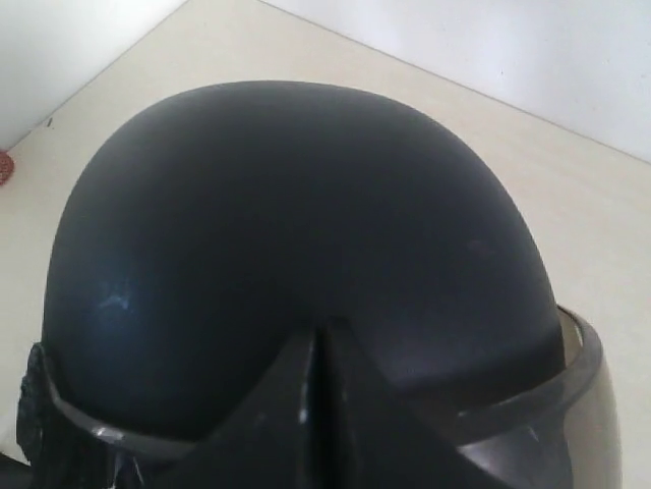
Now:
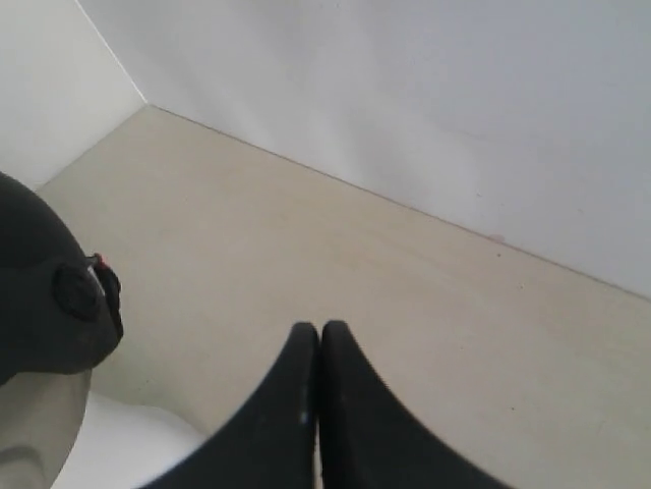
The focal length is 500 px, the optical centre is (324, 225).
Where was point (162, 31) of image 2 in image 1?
out of view
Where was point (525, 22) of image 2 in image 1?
out of view
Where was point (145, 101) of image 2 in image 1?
out of view
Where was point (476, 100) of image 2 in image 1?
out of view
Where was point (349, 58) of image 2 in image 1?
out of view
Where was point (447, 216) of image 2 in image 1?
out of view
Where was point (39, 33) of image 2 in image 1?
out of view
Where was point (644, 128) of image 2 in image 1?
out of view
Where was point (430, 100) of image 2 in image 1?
out of view
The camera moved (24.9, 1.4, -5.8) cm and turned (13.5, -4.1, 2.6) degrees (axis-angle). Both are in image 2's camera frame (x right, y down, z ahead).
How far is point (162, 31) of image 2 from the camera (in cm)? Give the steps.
Same point in image 1: out of view, so can't triangulate
Depth ≈ 78.0 cm
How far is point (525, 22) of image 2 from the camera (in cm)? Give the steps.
Same point in image 1: out of view, so can't triangulate
Depth ≈ 33.0 cm
